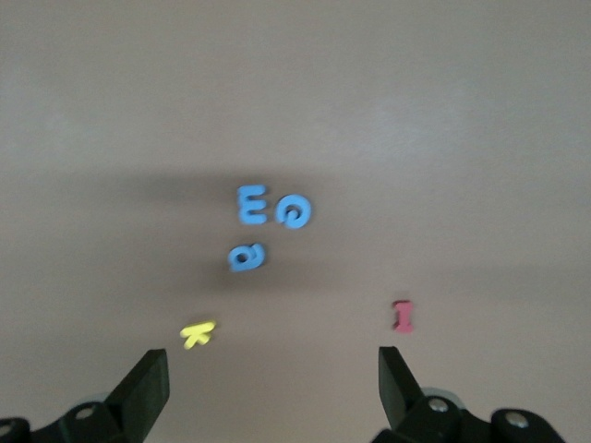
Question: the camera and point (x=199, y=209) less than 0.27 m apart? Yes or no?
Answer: No

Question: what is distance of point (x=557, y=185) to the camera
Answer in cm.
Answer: 32.8 cm

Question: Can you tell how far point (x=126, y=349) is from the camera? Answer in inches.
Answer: 14.8 in

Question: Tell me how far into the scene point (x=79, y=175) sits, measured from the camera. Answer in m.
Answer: 0.347 m

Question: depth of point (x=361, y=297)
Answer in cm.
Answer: 35.5 cm

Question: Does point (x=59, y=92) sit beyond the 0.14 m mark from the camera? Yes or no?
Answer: Yes

